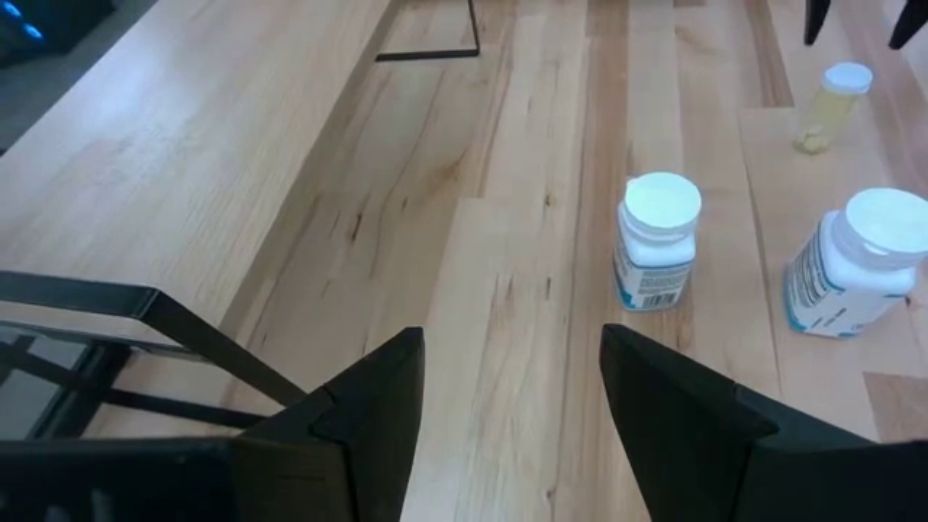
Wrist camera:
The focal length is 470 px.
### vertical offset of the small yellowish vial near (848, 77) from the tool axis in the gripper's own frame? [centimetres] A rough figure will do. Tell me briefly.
Move the gripper 7 centimetres up.

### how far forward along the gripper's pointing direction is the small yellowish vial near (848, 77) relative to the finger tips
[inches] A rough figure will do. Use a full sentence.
The remaining forward travel before the fingers are even with the small yellowish vial near (848, 77) is 9 inches.

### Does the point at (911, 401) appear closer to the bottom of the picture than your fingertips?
Yes.

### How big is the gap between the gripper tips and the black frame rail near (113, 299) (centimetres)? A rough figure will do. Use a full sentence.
The gap between the jaw tips and the black frame rail near (113, 299) is about 13 centimetres.

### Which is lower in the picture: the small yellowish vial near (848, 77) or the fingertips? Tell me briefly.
In the picture, the fingertips appear lower than the small yellowish vial near (848, 77).

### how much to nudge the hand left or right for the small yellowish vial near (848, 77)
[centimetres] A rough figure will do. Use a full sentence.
The side offset from the fingertips to the small yellowish vial near (848, 77) works out to 24 centimetres right.

